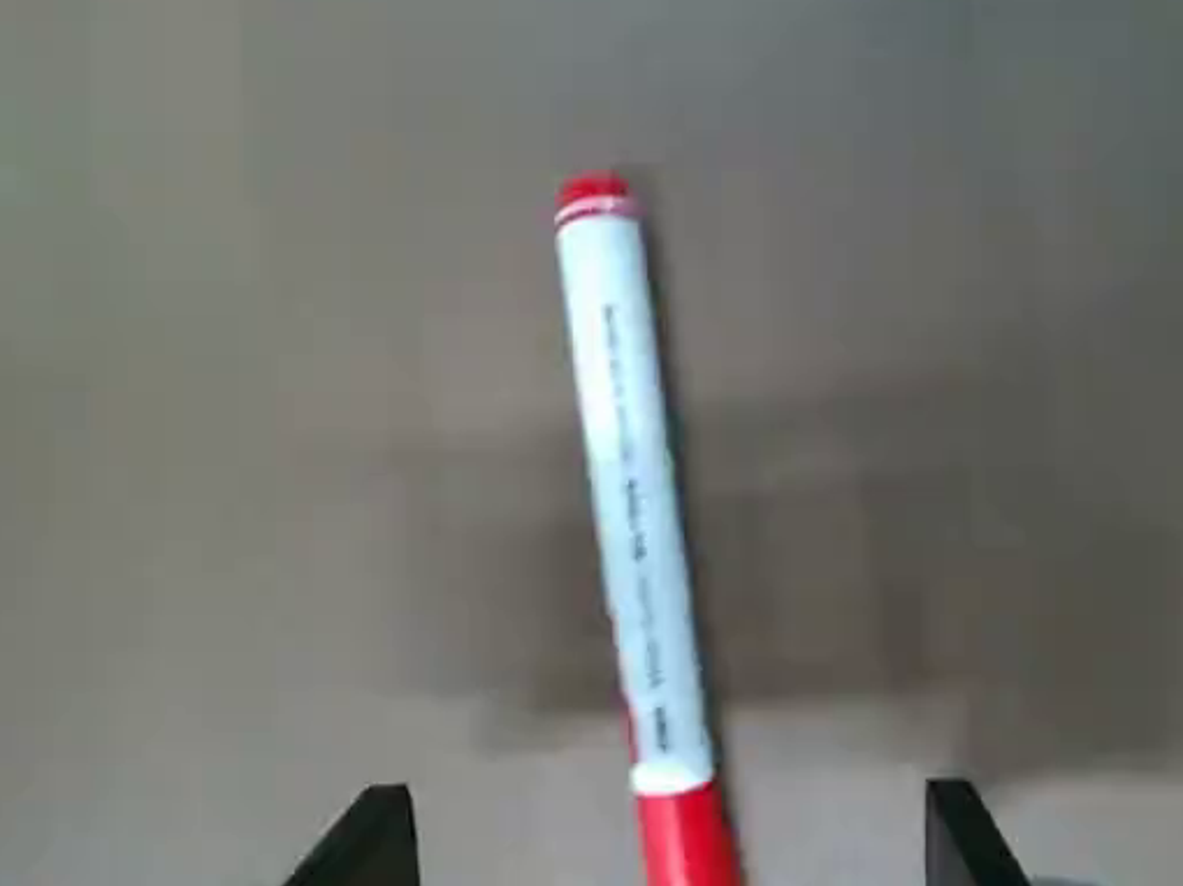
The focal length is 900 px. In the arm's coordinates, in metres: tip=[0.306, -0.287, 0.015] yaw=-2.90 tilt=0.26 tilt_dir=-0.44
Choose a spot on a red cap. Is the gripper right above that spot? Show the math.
Red cap: pixel (687, 877)
Spot straight below the gripper: (677, 819)
Offset right in the image ≈ 0.002 m
Offset up in the image ≈ -0.010 m
Image right, in the arm's axes = (cos(yaw), sin(yaw)) = (cos(-2.90), sin(-2.90)) = (-0.971, -0.239)
Image up, in the arm's axes = (-sin(yaw), cos(yaw)) = (0.239, -0.971)
Move = offset right × image right + offset up × image up = 0.002 × (-0.971, -0.239) + (-0.010) × (0.239, -0.971) = (-0.004, 0.009) m
New position = tip + move = (0.306, -0.287) + (-0.004, 0.009) = (0.302, -0.278) m
Distance to move = √((-0.004)² + 0.009²) = 0.010 m
Lined up (within 0.02 m)? 0.010 < 0.02, so yes
